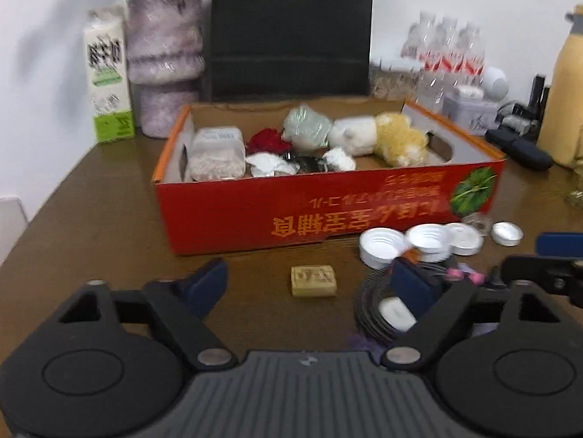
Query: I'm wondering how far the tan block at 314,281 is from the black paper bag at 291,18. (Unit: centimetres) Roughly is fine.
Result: Looks like 39 cm.
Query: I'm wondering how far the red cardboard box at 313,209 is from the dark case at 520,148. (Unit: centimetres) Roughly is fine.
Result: Looks like 42 cm.
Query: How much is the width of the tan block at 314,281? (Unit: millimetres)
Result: 34 mm, roughly.
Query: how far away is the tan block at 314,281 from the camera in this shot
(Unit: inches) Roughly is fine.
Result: The camera is 9 in from the tan block at 314,281.
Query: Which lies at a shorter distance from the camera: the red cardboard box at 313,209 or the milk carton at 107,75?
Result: Should be the red cardboard box.
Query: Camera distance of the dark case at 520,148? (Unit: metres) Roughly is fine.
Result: 0.46 m, roughly.
